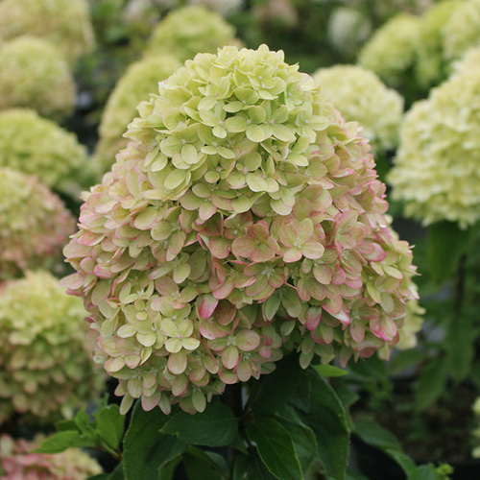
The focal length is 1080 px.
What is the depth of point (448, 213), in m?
0.731
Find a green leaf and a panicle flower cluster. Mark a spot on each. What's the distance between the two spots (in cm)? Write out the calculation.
Green leaf: at (204, 426), depth ~ 51.6 cm
Panicle flower cluster: at (236, 235), depth ~ 48.6 cm
Difference across the image ~ 9.3 cm
Depth difference = 51.6 - 48.6 = 3.0 cm
Total distance = sqrt(difference across the image**2 + depth difference**2) = sqrt(9.3**2 + 3.0**2) = 9.8 cm
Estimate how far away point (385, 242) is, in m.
0.513
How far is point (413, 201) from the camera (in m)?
0.767
